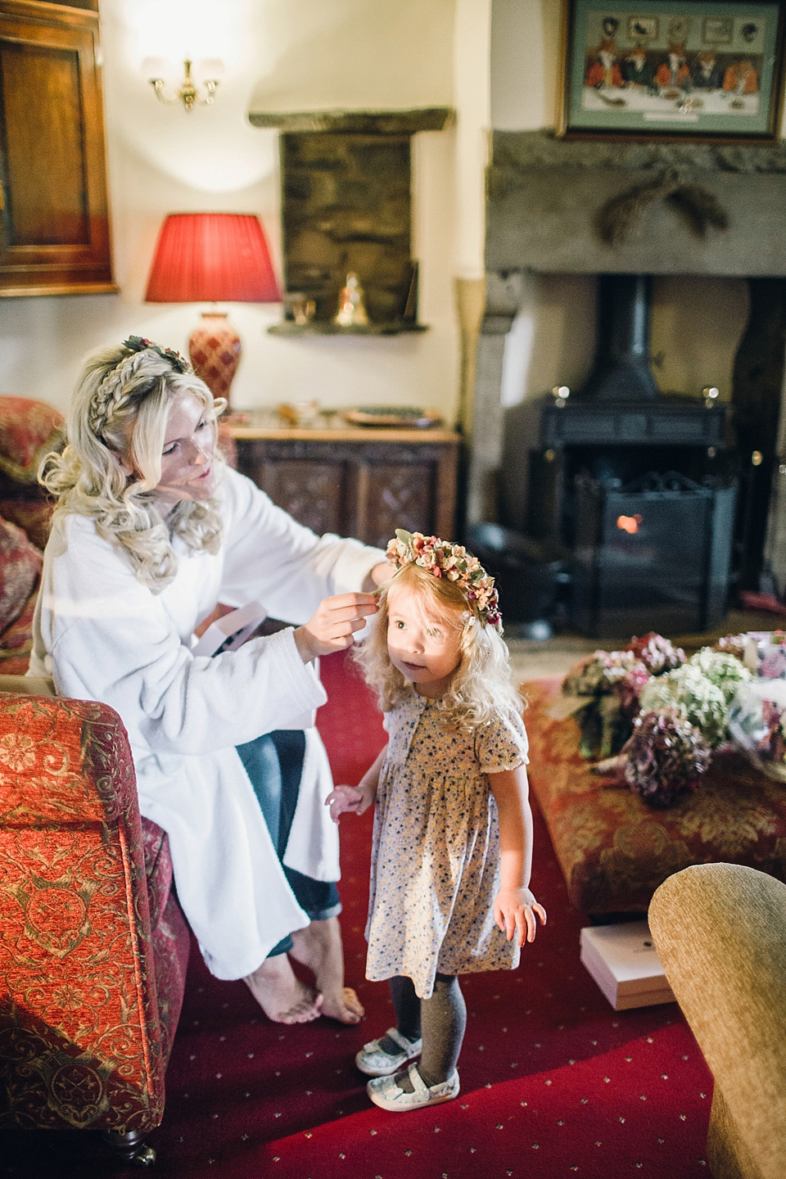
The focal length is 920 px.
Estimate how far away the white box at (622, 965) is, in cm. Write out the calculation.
Endpoints: (609, 925), (640, 1006)
True size ≈ 16.5 cm
Size in pixels = √((640 - 609)² + (1006 - 925)²) = 87 px
Depth = focal length × true size / size in pixels = 920 × 16.5 / 87 = 174.5 cm
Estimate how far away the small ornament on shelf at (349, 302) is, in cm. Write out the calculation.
Endpoints: (348, 272), (351, 326)
True size ≈ 21.5 cm
Size in pixels = √((351 - 348)² + (326 - 272)²) = 54 px
Depth = focal length × true size / size in pixels = 920 × 21.5 / 54 = 366.3 cm
